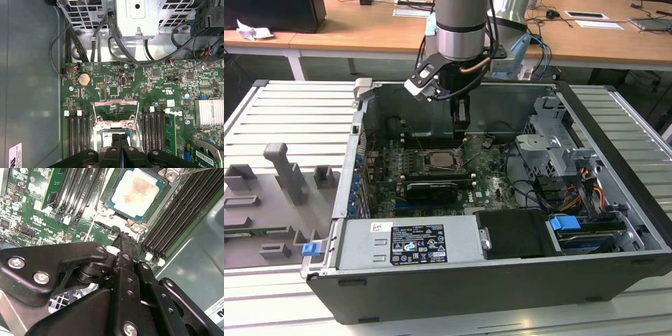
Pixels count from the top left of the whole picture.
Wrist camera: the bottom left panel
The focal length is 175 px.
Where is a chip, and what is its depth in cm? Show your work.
Location: (137, 187)
Edges: (122, 215), (148, 170)
Apparent span = sqrt((148 - 122)^2 + (215 - 170)^2) = 52 px
Physical span ≈ 5.6 cm
Distance from the camera = focal length * physical span / apparent span = 175 * 5.6 / 52 = 18.8 cm
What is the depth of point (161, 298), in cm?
9.0
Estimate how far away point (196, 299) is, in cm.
17.7
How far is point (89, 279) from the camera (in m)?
0.110
